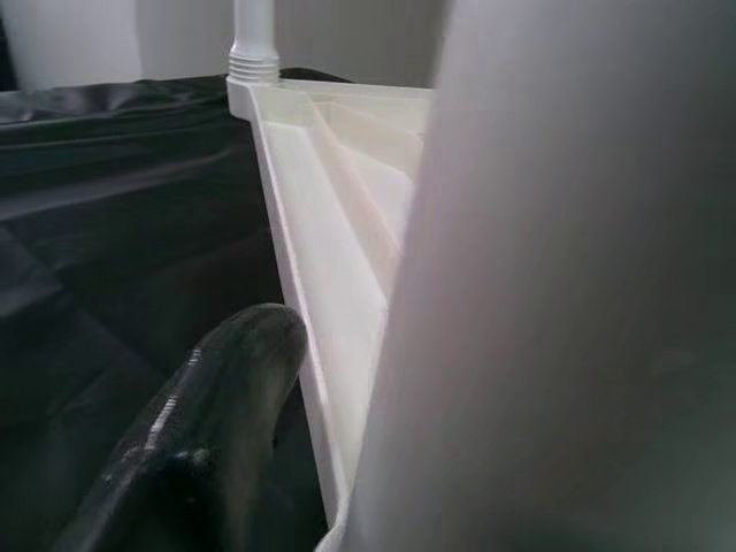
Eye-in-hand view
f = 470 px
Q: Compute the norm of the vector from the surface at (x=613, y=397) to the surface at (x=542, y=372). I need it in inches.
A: Approx. 0.4 inches
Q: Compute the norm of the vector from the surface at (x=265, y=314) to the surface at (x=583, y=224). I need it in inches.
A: Approx. 2.3 inches
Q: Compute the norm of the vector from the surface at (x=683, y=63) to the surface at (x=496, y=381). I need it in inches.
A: Approx. 2.1 inches
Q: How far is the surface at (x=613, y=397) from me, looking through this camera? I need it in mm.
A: Approx. 63 millimetres
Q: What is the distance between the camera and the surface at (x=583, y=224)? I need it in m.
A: Approx. 0.069 metres
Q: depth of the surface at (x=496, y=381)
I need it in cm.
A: Approx. 7.7 centimetres
